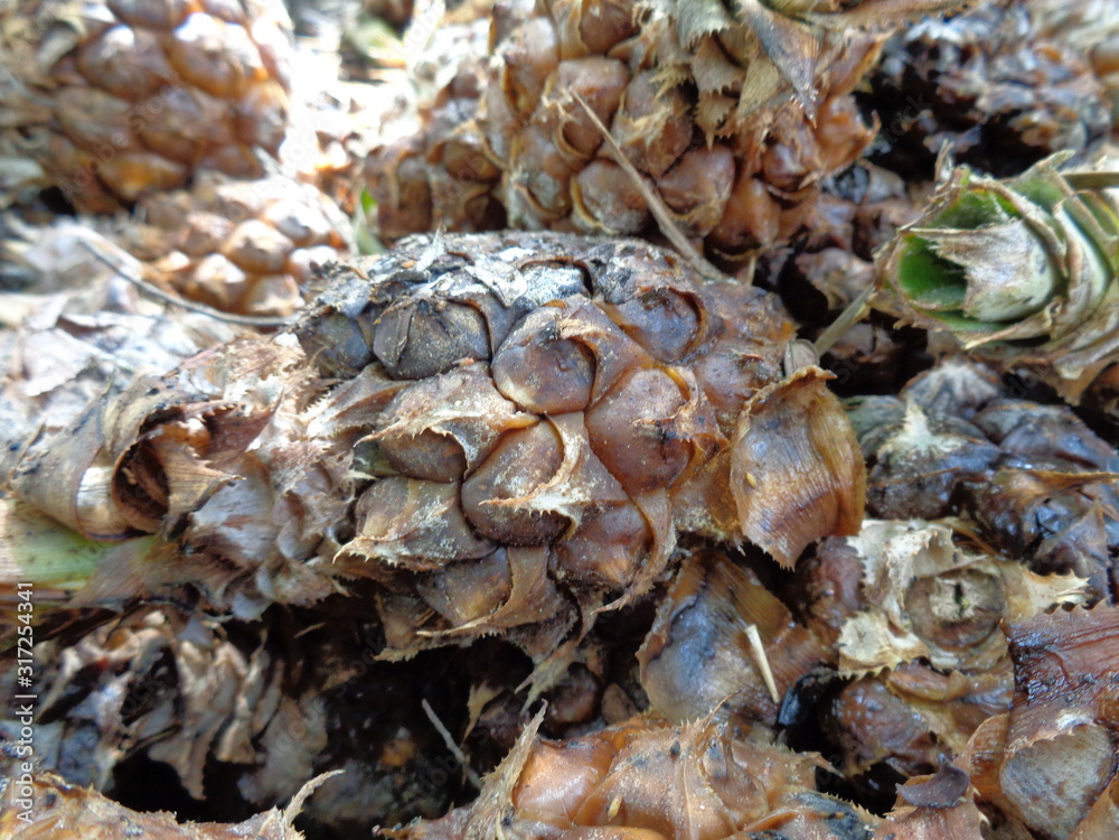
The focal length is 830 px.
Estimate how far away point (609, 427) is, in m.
0.145
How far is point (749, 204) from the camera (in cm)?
19.3
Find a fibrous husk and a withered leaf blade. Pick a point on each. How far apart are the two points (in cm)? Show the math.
Fibrous husk: at (939, 599), depth ≈ 17.1 cm
Withered leaf blade: at (796, 466), depth ≈ 16.5 cm
Gap across the image ≈ 4.2 cm
Depth gap = 17.1 − 16.5 = 0.6 cm
Total distance = √(gap across the image² + depth gap²) = √(4.2² + 0.6²) = 4.2 cm
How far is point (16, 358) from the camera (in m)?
0.204
